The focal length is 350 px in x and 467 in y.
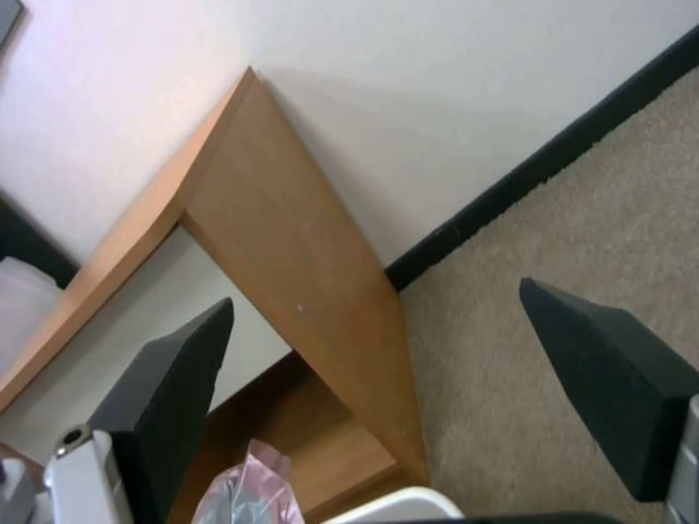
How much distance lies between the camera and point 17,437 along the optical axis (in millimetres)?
417

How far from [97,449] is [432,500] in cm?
18.8

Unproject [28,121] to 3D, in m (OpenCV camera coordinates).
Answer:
(-0.530, -0.175, 0.580)

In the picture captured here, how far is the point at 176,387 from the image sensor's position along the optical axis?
0.284 feet

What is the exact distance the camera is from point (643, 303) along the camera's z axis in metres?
0.463

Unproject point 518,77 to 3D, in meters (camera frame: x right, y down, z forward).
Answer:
(0.275, -0.229, 0.578)

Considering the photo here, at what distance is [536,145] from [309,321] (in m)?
0.492

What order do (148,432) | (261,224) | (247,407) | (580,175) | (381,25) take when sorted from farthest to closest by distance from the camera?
1. (247,407)
2. (580,175)
3. (381,25)
4. (261,224)
5. (148,432)

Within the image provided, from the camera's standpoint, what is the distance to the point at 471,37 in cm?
54.8

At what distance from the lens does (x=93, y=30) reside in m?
0.524

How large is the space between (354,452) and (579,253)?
416mm

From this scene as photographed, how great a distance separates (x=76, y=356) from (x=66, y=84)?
0.387 metres

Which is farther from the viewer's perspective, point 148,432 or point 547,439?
point 547,439

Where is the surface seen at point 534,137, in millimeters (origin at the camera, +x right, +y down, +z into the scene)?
(326, -168, 626)

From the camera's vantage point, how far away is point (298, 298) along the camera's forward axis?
1.301 ft

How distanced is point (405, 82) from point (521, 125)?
21.7 cm

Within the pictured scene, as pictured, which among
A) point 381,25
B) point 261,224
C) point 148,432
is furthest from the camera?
point 381,25

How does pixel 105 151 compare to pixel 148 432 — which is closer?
pixel 148 432

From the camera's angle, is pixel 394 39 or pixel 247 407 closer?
pixel 394 39

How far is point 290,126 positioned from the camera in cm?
58.7

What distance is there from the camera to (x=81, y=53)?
538mm

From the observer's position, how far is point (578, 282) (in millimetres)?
529

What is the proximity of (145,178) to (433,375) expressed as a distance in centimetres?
56.8
